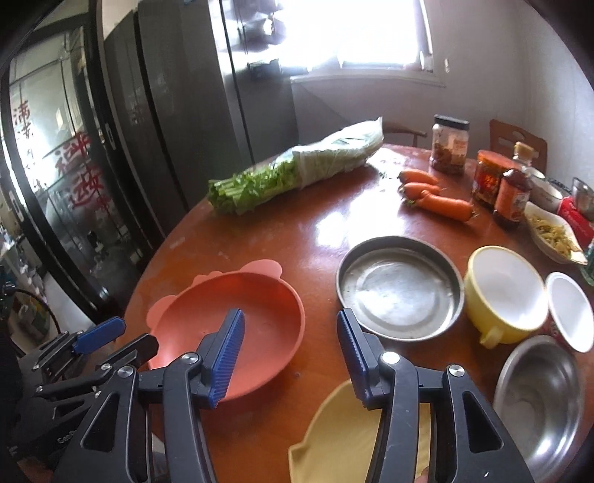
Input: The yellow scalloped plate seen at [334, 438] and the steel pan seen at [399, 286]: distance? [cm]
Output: around 16.9 centimetres
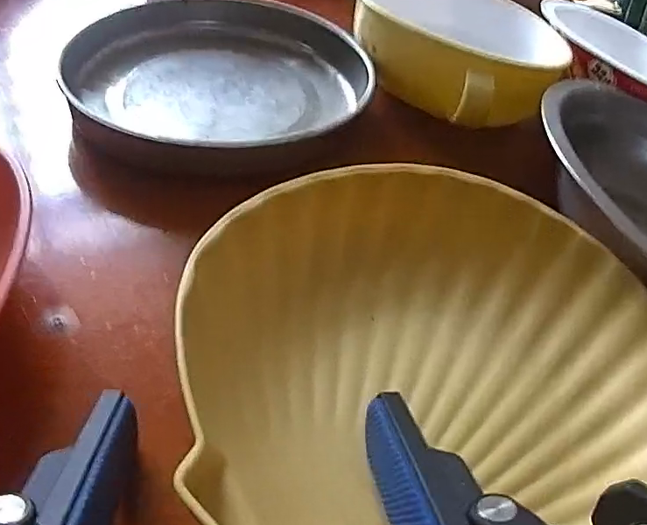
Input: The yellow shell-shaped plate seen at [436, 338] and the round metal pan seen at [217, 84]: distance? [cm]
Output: around 15.6 centimetres
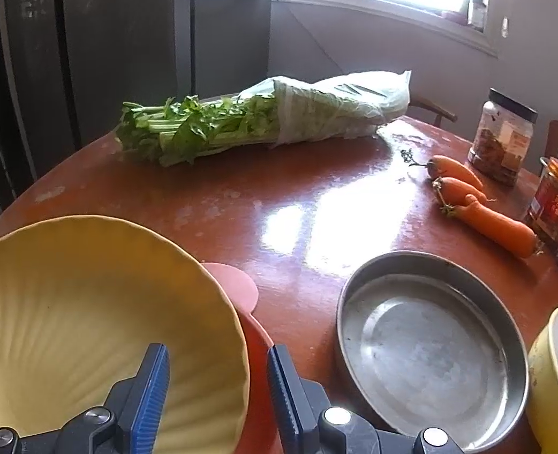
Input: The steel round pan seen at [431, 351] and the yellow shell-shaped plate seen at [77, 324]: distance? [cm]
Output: around 20.4 centimetres
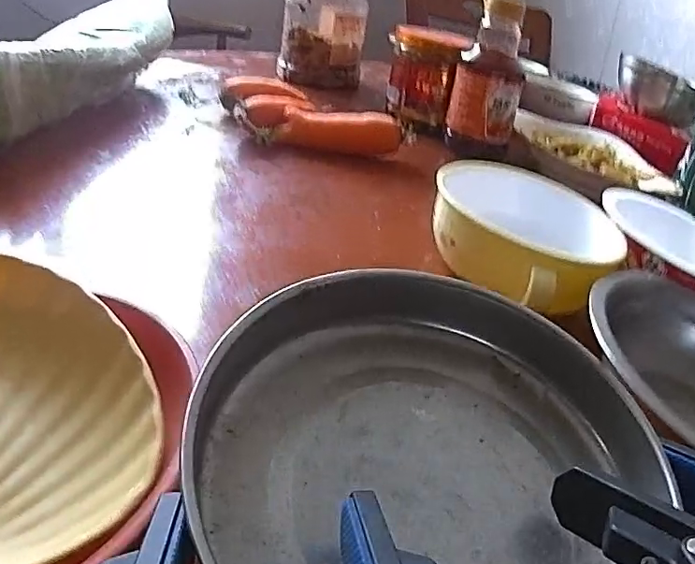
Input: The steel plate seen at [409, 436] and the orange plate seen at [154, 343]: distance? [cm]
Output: around 9.2 centimetres
